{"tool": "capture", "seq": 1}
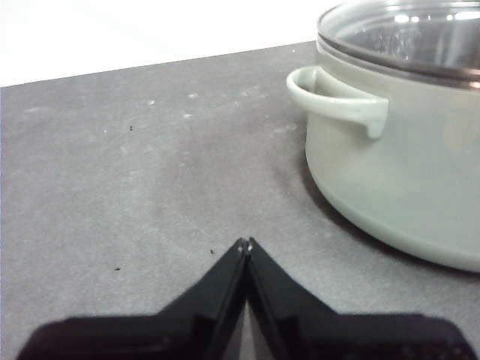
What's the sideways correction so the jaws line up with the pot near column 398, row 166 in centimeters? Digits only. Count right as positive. 9.1
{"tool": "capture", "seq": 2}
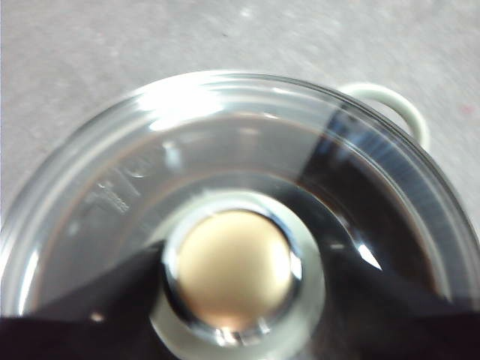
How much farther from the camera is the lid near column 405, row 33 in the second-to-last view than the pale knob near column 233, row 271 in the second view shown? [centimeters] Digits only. 20.5
